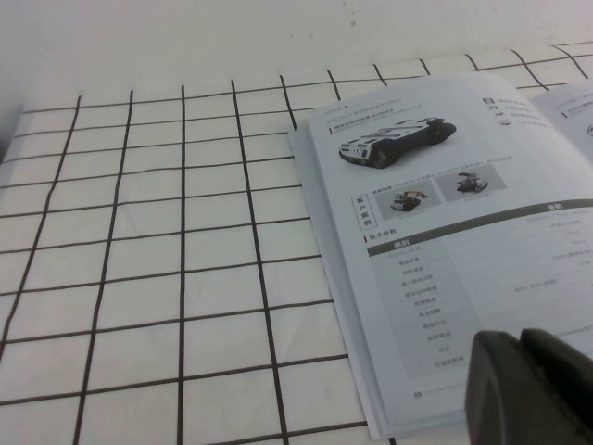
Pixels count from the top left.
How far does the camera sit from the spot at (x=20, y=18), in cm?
49.4 centimeters
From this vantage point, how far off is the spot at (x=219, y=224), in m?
0.400 meters
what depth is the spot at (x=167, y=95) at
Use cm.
54.9 centimeters
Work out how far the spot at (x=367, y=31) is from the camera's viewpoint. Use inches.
22.0 inches
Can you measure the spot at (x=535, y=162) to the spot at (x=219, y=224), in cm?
22.1 centimeters
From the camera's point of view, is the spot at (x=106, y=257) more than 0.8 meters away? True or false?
false
